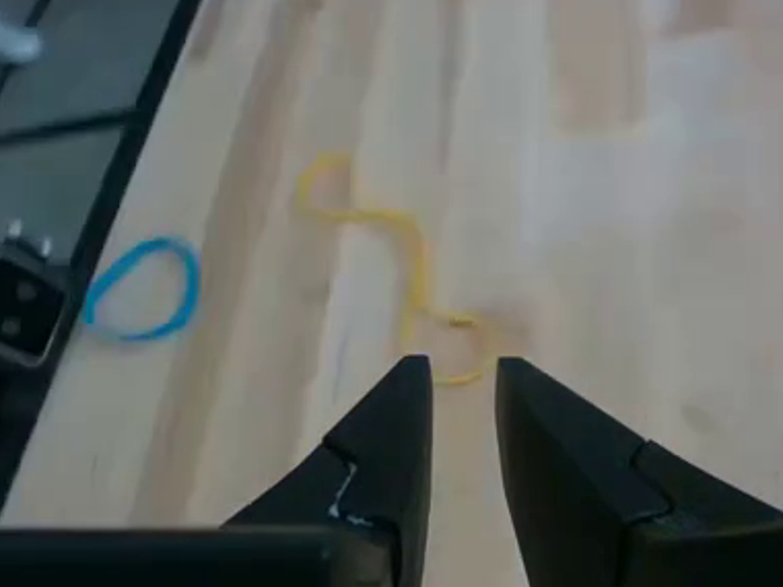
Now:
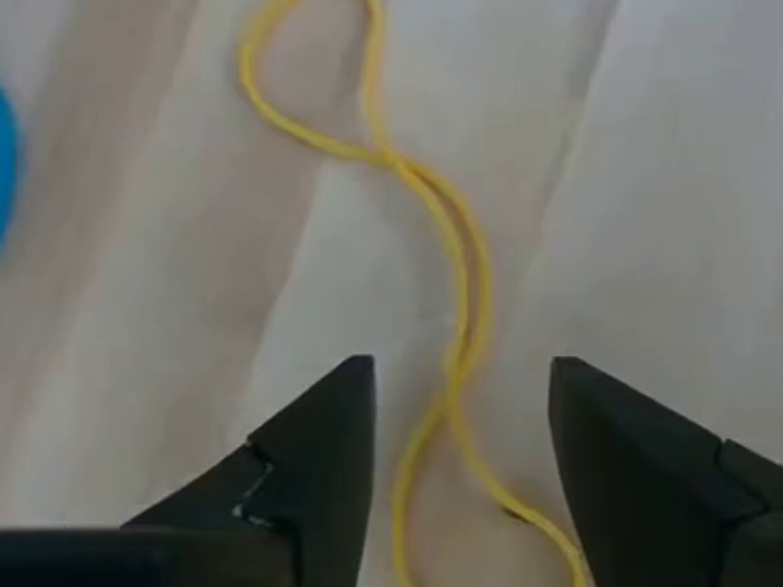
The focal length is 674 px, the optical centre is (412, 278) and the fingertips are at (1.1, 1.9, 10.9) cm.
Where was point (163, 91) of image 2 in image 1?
[263, 221]
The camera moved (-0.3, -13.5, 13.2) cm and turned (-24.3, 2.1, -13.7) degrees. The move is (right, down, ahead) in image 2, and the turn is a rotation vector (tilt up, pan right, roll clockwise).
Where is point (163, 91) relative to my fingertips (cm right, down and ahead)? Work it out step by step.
Same point in image 1: (263, 221)
Lens distortion: small
Without the rotation = (263, 221) rotated by (24.3, -2.1, 13.7) degrees = (271, -143)
Shift in y = -143 - 91 = -234 px
Pixels from centre = -143 - 278 = -421 px
Depth = (focal length × move down - pixels from centre × move ahead) / shift = (674 × (-13.5) - (-421) × 13.2) / (-234) = (-9099 - (-5557.2)) / (-234) = -3541.8 / (-234) = 15.1 cm
Right of the camera = (x - centre x) × depth / focal length = (163 - 412) × 15.1 / 674 = -5.6 cm
Down from the camera = (y - centre y) × depth / focal length = (91 - 278) × 15.1 / 674 = -4.2 cm
Offset = (right, down, depth) - fingertips = (-5.6, -4.2, 15.1) - (1.1, 1.9, 10.9) = (-6.7, -6.1, 4.2) cm
Between the fingers? no
